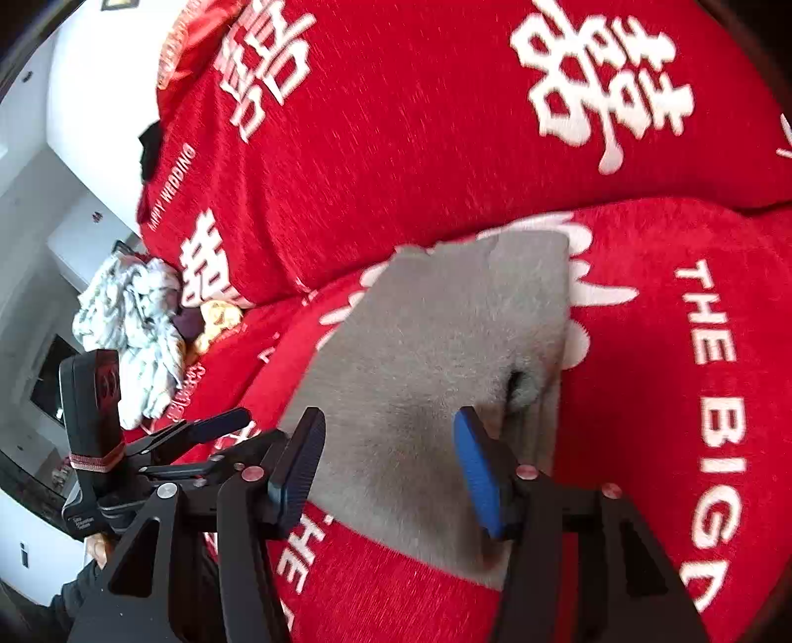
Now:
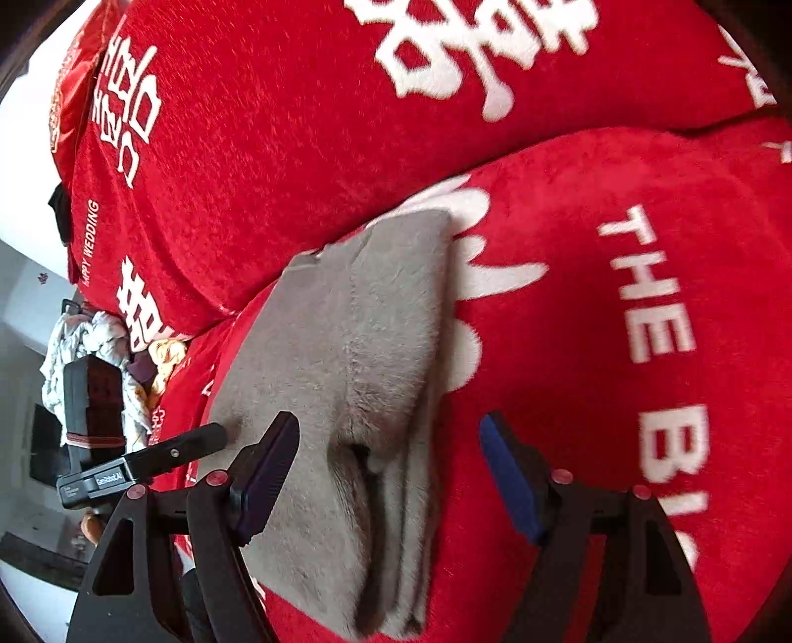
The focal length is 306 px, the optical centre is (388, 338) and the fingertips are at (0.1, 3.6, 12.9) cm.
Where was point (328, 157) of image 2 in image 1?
[467, 166]
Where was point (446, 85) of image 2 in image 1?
[578, 135]
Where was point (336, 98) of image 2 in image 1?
[488, 118]
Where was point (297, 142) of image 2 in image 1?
[443, 144]
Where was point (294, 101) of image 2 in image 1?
[450, 109]
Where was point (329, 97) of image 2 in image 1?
[483, 115]
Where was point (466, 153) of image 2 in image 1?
[576, 194]
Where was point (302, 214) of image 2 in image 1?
[424, 210]
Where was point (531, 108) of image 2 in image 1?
[634, 170]
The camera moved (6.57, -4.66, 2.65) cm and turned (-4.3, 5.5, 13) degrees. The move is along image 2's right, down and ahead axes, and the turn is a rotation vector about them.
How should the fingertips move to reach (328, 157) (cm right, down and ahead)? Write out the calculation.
Same point in image 1: (467, 166)
Lens distortion: too large to triangulate
Depth by eye: about 24.0 cm
Right of the camera: about -5.5 cm
Down from the camera: about -16.5 cm
Offset = (right, down, depth) - fingertips = (-5.5, -16.5, 24.0) - (0.1, 3.6, 12.9) = (-5.6, -20.1, 11.1) cm
Between the fingers? no
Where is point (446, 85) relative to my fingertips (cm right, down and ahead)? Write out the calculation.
Same point in image 1: (578, 135)
Lens distortion: too large to triangulate
Depth by eye: about 16.7 cm
Right of the camera: about 4.3 cm
Down from the camera: about -19.0 cm
Offset = (right, down, depth) - fingertips = (4.3, -19.0, 16.7) - (0.1, 3.6, 12.9) = (4.2, -22.6, 3.8) cm
Between the fingers? no
